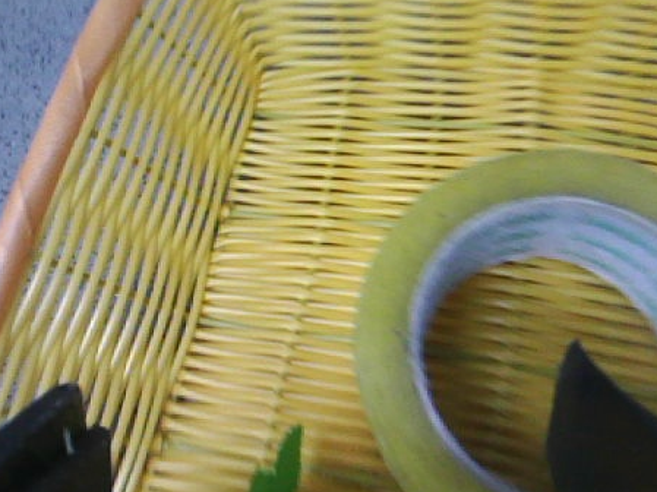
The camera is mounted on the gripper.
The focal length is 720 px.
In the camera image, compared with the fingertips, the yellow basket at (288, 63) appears higher.
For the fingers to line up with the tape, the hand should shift 7.9 centimeters right.
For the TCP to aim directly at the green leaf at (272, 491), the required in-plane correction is 1.3 centimeters left and 6.6 centimeters down.
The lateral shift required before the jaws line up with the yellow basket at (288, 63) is 1.2 centimeters left.
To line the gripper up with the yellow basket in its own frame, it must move 3.3 centimeters up.
